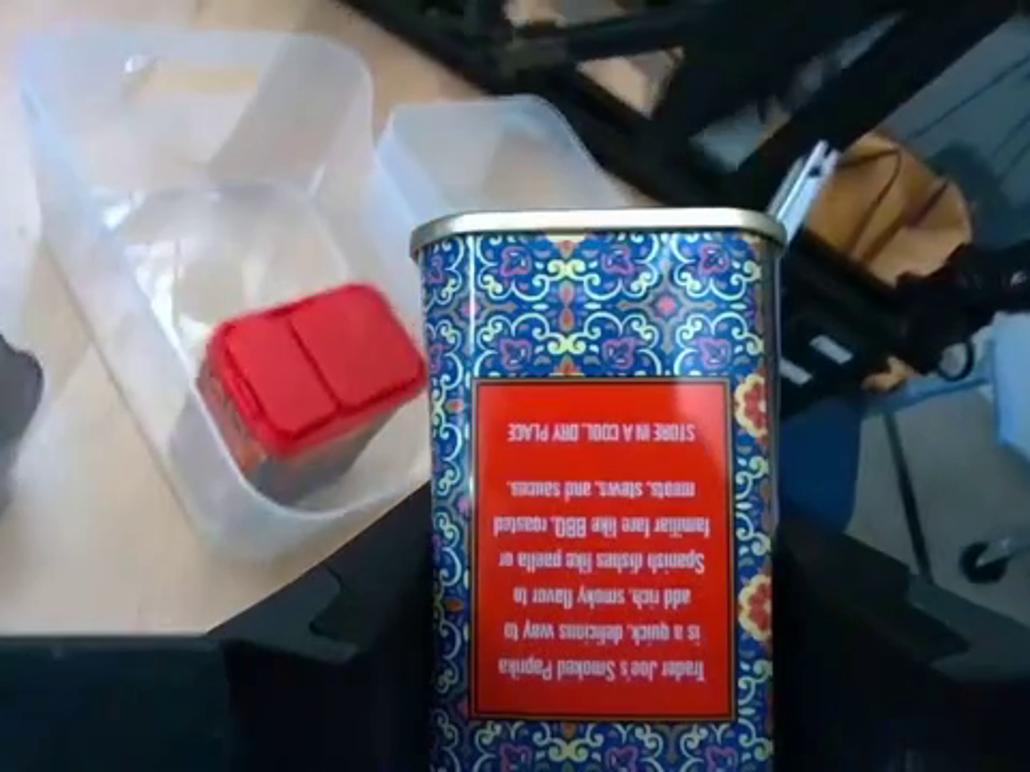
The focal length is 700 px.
1. Quick check: width of the red label at (606, 612) (cm)?
2.9cm
2. What is the Euclidean distance between the red-lidded spice container at (314, 367) and the red label at (606, 612) (cm)?
16.9cm
